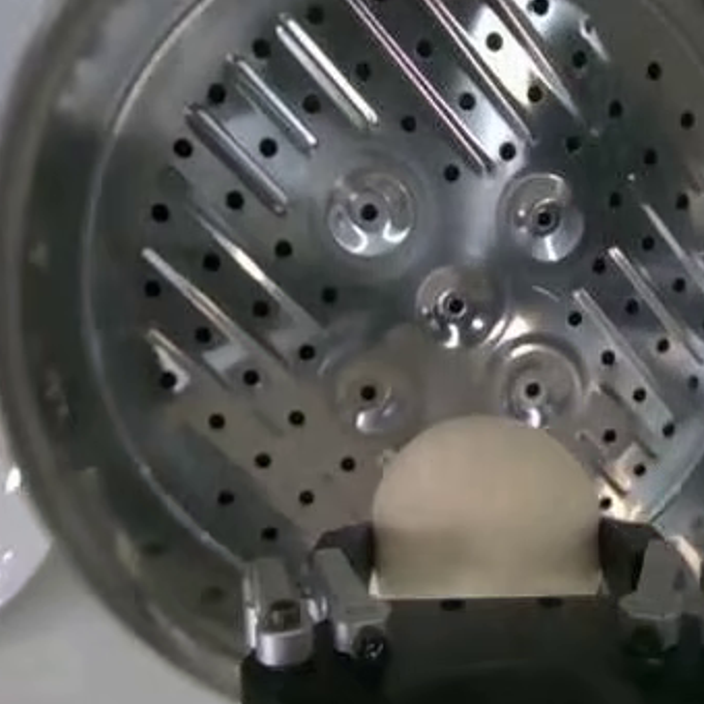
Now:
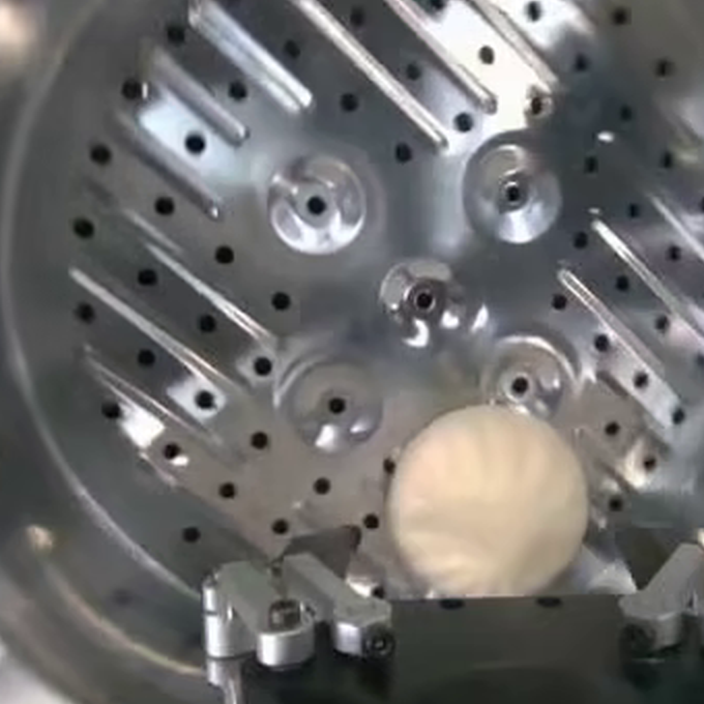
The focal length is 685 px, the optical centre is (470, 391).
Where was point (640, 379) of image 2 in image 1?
[639, 394]
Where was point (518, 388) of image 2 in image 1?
[531, 392]
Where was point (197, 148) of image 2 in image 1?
[270, 151]
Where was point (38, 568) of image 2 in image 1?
[103, 514]
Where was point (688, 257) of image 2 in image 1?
[691, 290]
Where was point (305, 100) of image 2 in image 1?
[370, 118]
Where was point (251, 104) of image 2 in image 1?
[322, 117]
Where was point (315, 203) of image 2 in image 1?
[369, 211]
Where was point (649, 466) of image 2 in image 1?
[638, 472]
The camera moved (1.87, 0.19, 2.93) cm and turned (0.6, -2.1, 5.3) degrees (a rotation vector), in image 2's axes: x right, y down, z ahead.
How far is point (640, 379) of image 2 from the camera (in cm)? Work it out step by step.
Same point in image 1: (639, 394)
Lens distortion: small
Corrected for the turn = (639, 394) rotated by (-0.6, 2.1, -5.3) degrees = (666, 384)
Disparity in x = 666 - 640 = 26 px
Pixels from centre = 666 - 470 = 196 px
Depth = (focal length * move right - pixels from centre * move ahead) / disparity = (685 * 1.87 - 196 * 2.93) / 26 = (1280.95 - 574.28) / 26 = 706.67 / 26 = 27.2 cm
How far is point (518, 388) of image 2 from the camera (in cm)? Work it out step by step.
Same point in image 1: (531, 392)
Lens distortion: small
Corrected for the turn = (531, 392) rotated by (-0.6, 2.1, -5.3) degrees = (557, 392)
Disparity in x = 557 - 518 = 39 px
Pixels from centre = 557 - 470 = 87 px
Depth = (focal length * move right - pixels from centre * move ahead) / disparity = (685 * 1.87 - 87 * 2.93) / 39 = (1280.95 - 254.91) / 39 = 1026.04 / 39 = 26.3 cm
